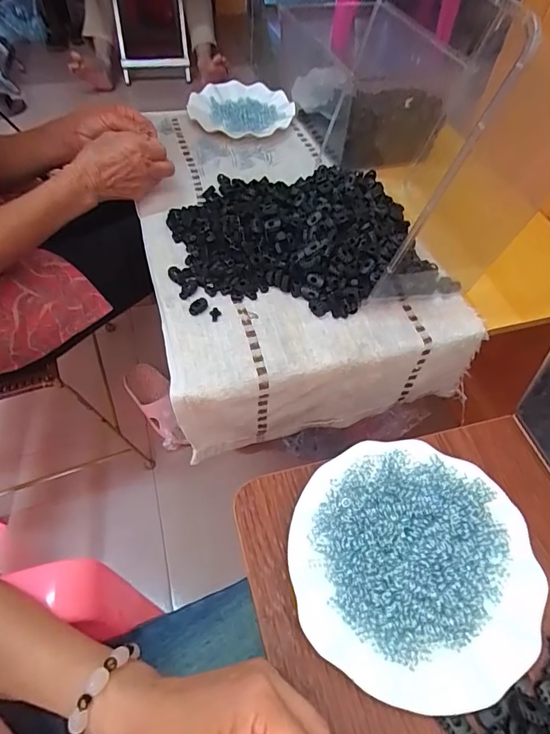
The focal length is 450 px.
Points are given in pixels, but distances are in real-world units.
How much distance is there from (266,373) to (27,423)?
2.200 ft

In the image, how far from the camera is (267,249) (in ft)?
1.84

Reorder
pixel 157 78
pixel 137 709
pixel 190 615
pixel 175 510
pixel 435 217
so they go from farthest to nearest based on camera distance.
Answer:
pixel 157 78, pixel 175 510, pixel 435 217, pixel 190 615, pixel 137 709

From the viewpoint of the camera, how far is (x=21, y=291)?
1.895 feet

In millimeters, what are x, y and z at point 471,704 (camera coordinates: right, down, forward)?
(124, 214, 282)

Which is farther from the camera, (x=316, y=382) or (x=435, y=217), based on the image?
(x=435, y=217)

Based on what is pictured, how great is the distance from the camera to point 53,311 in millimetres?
611

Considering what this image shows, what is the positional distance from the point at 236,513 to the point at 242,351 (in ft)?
0.61

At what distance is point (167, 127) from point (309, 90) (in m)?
0.28

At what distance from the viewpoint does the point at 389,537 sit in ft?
1.10

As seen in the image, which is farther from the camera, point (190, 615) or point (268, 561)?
point (190, 615)

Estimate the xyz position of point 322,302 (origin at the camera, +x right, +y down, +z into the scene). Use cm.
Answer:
(5.7, -7.8, 53.6)

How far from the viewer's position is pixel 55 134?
24.84 inches

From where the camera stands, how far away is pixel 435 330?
0.53m

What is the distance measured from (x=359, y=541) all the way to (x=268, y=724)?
132mm

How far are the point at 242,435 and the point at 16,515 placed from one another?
56.0cm

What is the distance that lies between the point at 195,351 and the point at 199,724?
33.1cm

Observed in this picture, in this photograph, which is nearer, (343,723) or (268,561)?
(343,723)

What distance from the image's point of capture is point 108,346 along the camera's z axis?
3.323 ft

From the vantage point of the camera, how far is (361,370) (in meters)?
0.51

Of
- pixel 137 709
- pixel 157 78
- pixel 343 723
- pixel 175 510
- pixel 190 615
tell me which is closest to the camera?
pixel 137 709

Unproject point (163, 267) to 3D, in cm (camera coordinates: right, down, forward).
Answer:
(-13.7, -12.2, 54.9)

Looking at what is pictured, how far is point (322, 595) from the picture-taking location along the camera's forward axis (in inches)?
12.63
